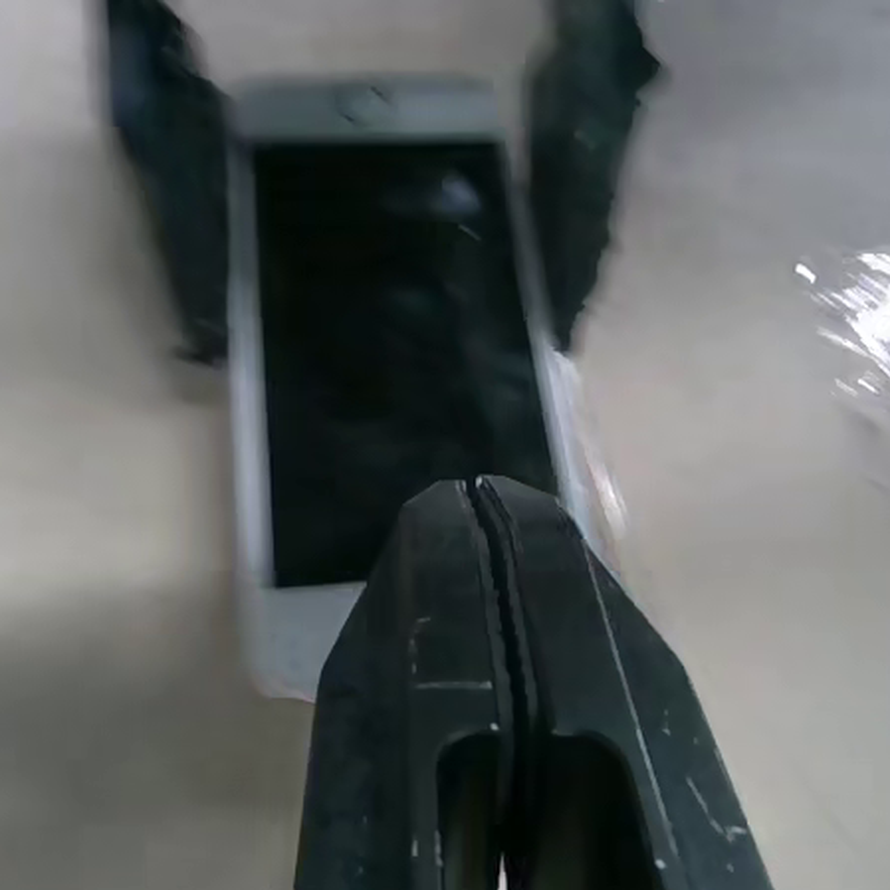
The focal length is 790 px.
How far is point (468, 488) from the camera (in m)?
0.090
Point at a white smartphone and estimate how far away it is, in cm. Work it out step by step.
Position in the image: (395, 371)
Edge pixels: (233, 391), (562, 379)
Span in the image = √((562 - 233)² + (391 - 379)²) = 329 px
Actual span ≈ 5.5 cm
Depth = focal length · actual span / span in the image = 790 · 5.5 / 329 = 13.2 cm
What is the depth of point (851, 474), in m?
0.139
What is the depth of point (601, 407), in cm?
14.8
